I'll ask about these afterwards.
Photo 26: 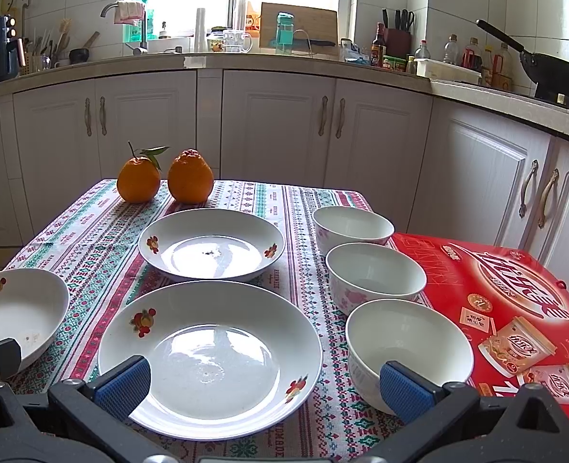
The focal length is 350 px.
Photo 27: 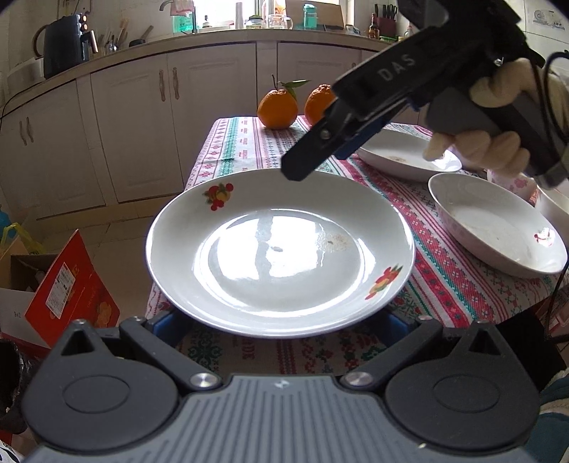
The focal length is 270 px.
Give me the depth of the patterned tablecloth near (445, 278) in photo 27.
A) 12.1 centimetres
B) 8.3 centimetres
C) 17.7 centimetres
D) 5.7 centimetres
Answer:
C
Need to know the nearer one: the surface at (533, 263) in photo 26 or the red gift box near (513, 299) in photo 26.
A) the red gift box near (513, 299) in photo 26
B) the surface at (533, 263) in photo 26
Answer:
A
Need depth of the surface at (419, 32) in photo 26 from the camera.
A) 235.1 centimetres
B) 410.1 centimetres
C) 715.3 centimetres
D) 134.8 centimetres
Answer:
D
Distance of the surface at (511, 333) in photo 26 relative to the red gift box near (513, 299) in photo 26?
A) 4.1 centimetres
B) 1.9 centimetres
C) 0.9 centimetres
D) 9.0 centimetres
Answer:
D
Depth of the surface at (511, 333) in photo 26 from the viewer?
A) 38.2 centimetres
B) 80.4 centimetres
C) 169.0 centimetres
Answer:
A
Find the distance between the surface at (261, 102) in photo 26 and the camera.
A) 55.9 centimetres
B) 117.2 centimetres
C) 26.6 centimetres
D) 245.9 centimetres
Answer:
B
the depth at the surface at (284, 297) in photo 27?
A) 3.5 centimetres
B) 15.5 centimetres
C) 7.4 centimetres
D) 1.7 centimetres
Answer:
B
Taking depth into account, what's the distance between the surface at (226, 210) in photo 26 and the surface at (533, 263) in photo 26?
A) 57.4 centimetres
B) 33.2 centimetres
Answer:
A
